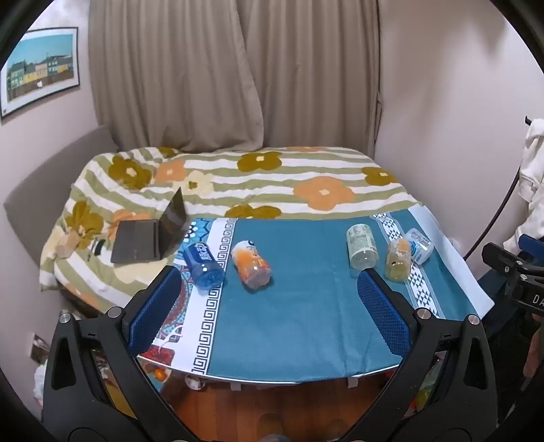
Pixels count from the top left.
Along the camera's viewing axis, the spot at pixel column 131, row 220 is 835 mm out.
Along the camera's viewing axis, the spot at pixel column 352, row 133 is 1498 mm out.
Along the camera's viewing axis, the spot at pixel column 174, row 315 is 332 mm out.
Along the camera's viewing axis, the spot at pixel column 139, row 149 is 1286 mm out.
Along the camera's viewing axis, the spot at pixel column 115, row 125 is 1222 mm out.
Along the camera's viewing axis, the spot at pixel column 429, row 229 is 458 mm out.
